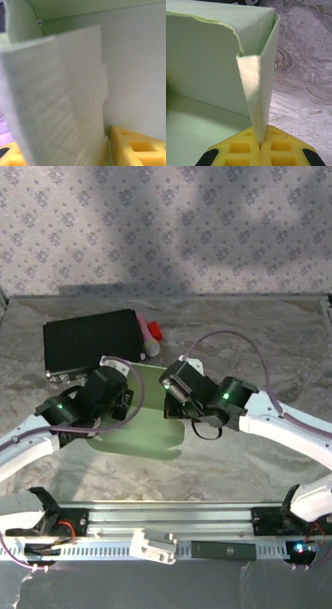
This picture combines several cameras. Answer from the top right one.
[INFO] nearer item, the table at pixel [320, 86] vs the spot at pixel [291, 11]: The table at pixel [320, 86]
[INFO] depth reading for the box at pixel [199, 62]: 11 centimeters
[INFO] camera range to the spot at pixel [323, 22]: 26 centimeters
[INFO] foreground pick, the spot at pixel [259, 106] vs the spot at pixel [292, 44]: The spot at pixel [259, 106]
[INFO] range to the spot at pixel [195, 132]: 13 centimeters
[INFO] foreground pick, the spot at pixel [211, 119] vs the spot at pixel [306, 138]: The spot at pixel [211, 119]
